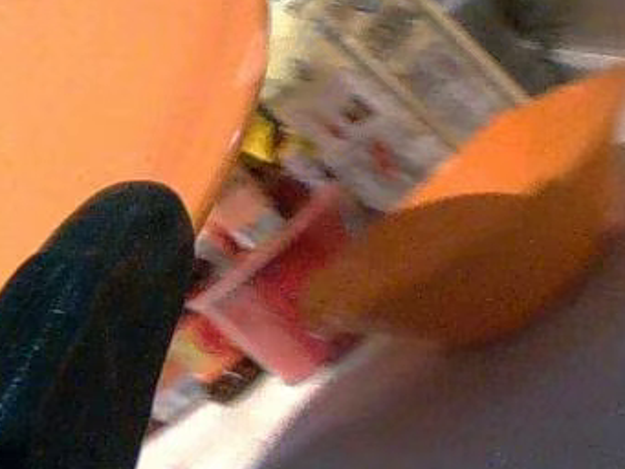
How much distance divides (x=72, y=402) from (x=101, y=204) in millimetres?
28

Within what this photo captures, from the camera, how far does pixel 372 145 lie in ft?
1.557

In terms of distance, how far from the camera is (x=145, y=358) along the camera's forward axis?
0.284 ft

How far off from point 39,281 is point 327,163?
1.527 feet

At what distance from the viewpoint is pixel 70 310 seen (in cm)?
7.1

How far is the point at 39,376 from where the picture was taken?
6.5 centimetres

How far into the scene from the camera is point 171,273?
96mm

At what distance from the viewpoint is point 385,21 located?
44.4 cm

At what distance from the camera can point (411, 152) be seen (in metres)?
0.457

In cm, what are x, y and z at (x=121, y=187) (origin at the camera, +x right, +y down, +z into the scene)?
(-2.4, -0.6, 9.5)

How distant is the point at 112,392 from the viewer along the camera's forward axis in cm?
7.7

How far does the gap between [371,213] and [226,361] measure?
0.155m

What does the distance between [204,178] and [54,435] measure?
0.085 m

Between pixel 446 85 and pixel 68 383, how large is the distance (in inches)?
16.34

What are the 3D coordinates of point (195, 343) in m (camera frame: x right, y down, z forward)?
(-0.085, 0.079, 0.562)

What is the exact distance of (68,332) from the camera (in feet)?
0.226

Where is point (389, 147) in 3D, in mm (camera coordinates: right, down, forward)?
(50, -56, 464)
